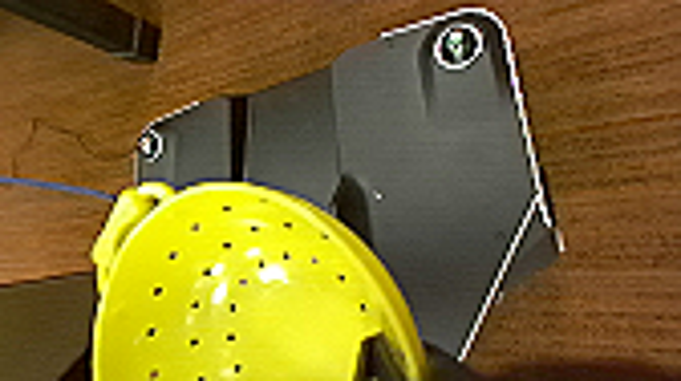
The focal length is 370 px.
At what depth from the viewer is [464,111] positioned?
16.94 inches

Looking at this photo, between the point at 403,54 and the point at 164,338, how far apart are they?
432mm

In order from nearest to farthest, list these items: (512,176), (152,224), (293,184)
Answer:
(152,224)
(512,176)
(293,184)

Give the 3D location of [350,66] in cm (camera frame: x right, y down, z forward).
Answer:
(1.5, -17.1, 50.7)

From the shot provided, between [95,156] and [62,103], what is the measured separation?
0.204 meters

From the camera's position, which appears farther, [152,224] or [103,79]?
[103,79]

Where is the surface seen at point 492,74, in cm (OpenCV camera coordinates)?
(17.6, -13.4, 42.3)

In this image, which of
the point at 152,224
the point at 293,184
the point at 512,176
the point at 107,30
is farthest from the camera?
the point at 107,30

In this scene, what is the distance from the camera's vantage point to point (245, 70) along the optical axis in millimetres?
773

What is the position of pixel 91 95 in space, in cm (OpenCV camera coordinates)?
(-68.2, -26.2, 100.5)

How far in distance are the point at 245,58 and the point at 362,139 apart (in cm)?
45.1

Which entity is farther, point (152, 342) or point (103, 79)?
point (103, 79)

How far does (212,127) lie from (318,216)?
0.561 m

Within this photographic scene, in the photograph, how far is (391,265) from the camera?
17.15 inches

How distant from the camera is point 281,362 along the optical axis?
0.137 metres

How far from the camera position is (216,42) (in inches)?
34.02

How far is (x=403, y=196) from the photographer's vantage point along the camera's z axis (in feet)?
1.463

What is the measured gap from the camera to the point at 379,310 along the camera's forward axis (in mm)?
113

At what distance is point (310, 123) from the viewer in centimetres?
57.9

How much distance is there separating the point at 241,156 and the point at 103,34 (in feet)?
2.124

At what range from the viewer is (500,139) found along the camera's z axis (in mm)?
409

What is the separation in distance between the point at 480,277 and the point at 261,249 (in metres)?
0.307
